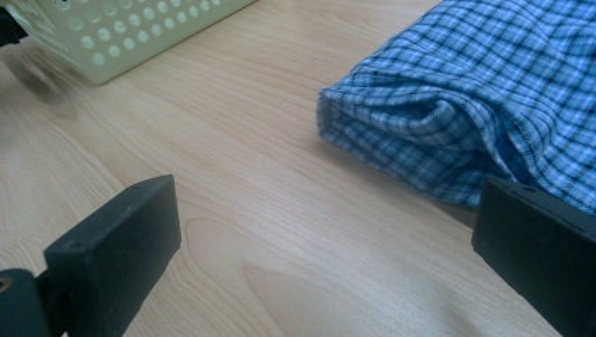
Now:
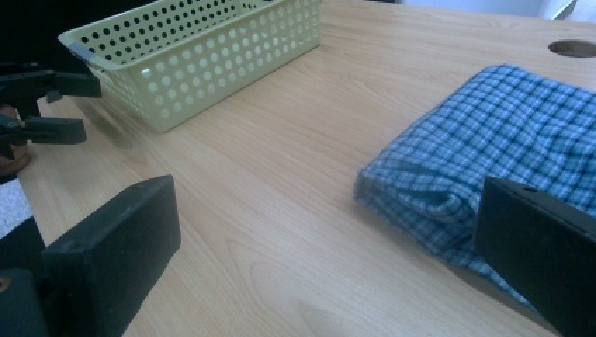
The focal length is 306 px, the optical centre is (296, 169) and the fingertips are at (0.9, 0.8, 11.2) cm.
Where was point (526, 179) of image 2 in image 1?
[537, 91]
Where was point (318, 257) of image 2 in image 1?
[272, 207]
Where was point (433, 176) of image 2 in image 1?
[417, 86]
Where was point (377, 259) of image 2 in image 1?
[347, 203]
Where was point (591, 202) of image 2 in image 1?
out of view
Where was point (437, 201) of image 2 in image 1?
[422, 114]
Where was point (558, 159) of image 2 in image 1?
[579, 63]
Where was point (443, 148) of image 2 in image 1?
[429, 56]
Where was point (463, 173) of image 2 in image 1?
[456, 80]
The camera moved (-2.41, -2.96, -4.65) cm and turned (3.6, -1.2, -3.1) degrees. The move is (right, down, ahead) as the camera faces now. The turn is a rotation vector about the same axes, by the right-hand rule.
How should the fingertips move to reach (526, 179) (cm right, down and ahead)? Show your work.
Match in image 1: (537, 91)
Lens distortion: small
Without the rotation = (537, 91) rotated by (-3.6, 1.2, 3.1) degrees = (548, 123)
Disparity in y = 123 - 179 = -56 px
Pixels from centre = 123 - 169 = -46 px
Depth = (focal length · move down - pixels from centre · move ahead) / disparity = (306 · (-2.96) - (-46) · (-4.65)) / (-56) = (-905.76 - 213.9) / (-56) = -1119.66 / (-56) = 20.0 cm
Right of the camera ≈ 15.2 cm
Down from the camera ≈ 0.7 cm
From the fingertips = (right, down, depth) - fingertips = (15.2, 0.7, 20.0) - (0.9, 0.8, 11.2) = (14.3, -0.1, 8.8) cm
Between the fingers? no
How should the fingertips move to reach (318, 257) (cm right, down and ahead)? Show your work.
Match in image 1: (272, 207)
Lens distortion: small
Without the rotation = (272, 207) rotated by (-3.6, 1.2, 3.1) degrees = (276, 225)
Disparity in x = 276 - 318 = -42 px
Pixels from centre = 276 - 296 = -20 px
Depth = (focal length · move right - pixels from centre · move ahead) / disparity = (306 · (-2.41) - (-20) · (-4.65)) / (-42) = (-737.46 - 93) / (-42) = -830.46 / (-42) = 19.8 cm
Right of the camera = (x - centre x) · depth / focal length = (318 - 296) · 19.8 / 306 = 1.4 cm
Down from the camera = (y - centre y) · depth / focal length = (257 - 169) · 19.8 / 306 = 5.7 cm
From the fingertips = (right, down, depth) - fingertips = (1.4, 5.7, 19.8) - (0.9, 0.8, 11.2) = (0.5, 4.9, 8.6) cm
Between the fingers? no
